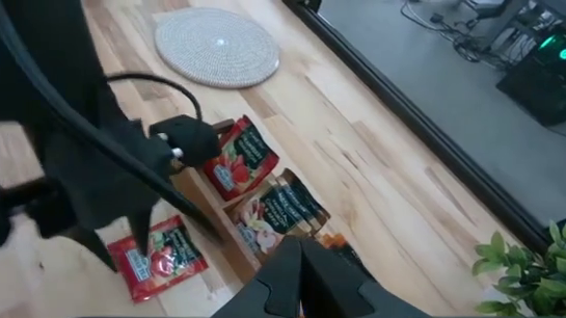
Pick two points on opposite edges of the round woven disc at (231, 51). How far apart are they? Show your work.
Physical size ≈ 19.5 cm
Opposite edges: (155, 30), (277, 65)
Size in pixels = sqrt((277 - 155)^2 + (65 - 30)^2) = 127 px
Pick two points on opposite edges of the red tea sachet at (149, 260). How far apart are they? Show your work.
Physical size ≈ 7.0 cm
Opposite edges: (122, 274), (190, 240)
Size in pixels = sqrt((190 - 122)^2 + (274 - 240)^2) = 76 px
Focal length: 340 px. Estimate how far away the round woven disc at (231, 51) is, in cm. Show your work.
Depth = focal length * physical size / size in pixels = 340 * 19.5 / 127 = 52.2 cm
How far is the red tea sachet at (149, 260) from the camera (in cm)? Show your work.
Depth = focal length * physical size / size in pixels = 340 * 7.0 / 76 = 31.3 cm
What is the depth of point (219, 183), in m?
0.359
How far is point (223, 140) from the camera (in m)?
0.361
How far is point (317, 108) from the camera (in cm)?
51.3
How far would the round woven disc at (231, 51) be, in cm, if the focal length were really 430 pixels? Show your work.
Depth = focal length * physical size / size in pixels = 430 * 19.5 / 127 = 66.0 cm
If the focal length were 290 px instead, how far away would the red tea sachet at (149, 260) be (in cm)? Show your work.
Depth = focal length * physical size / size in pixels = 290 * 7.0 / 76 = 26.7 cm
